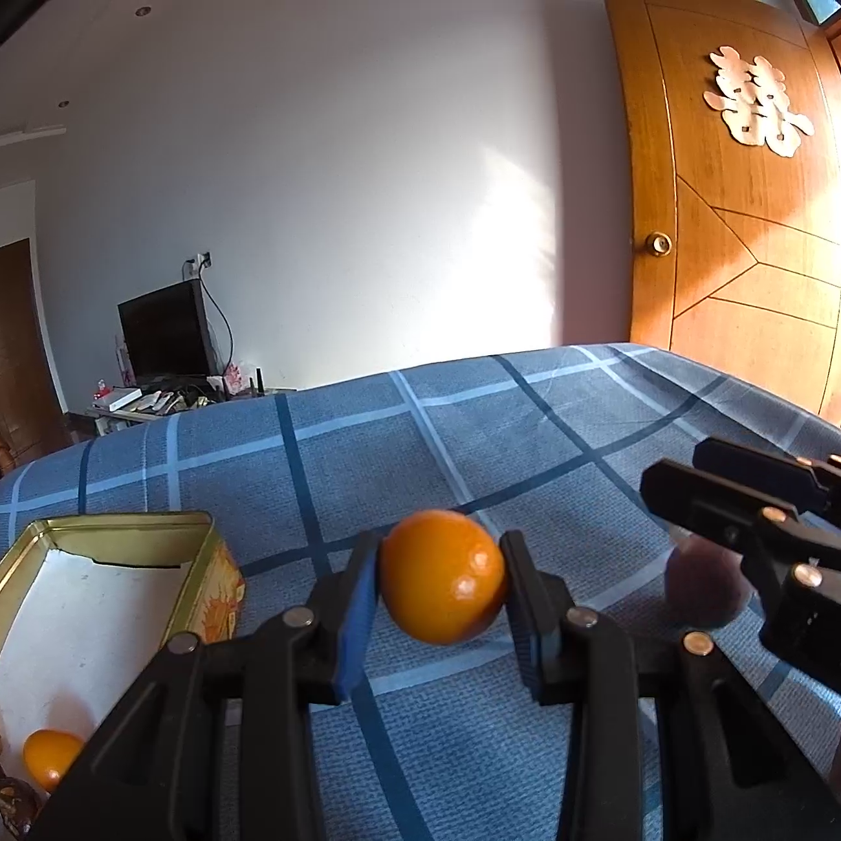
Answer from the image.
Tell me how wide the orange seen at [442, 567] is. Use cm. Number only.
3.3
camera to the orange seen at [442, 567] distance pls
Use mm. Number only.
94
